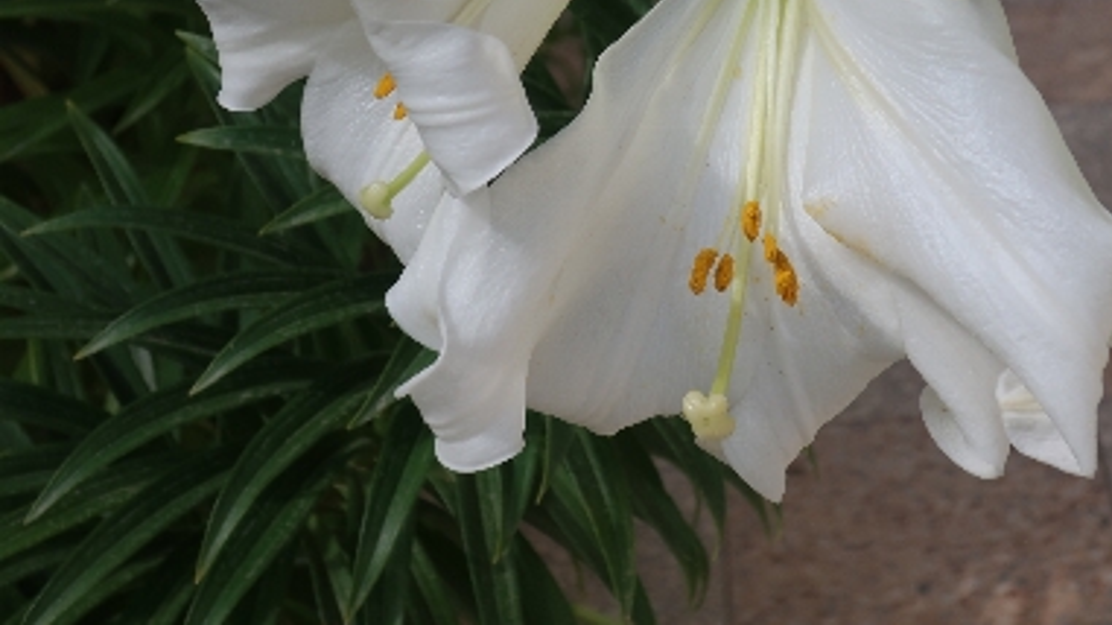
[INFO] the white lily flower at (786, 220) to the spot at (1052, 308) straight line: 7 centimetres
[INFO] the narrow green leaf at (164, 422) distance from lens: 64 centimetres
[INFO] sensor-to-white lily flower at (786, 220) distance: 42 centimetres
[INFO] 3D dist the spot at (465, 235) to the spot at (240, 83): 6 centimetres
